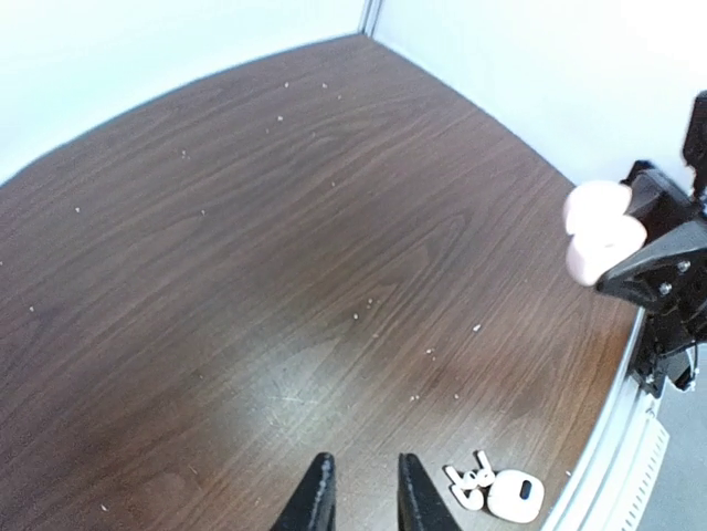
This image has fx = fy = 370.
At what distance from the camera does the case @ x=516, y=495 appear? Tell me briefly.
Answer:
Maybe 262 mm.
Taking 200 mm as the threshold, is the surface at x=366, y=422 beyond it from the camera? True or false?
Answer:
true
Looking at this photo, what's the depth of the surface at x=555, y=70? Tell me briefly.
Answer:
About 502 mm.
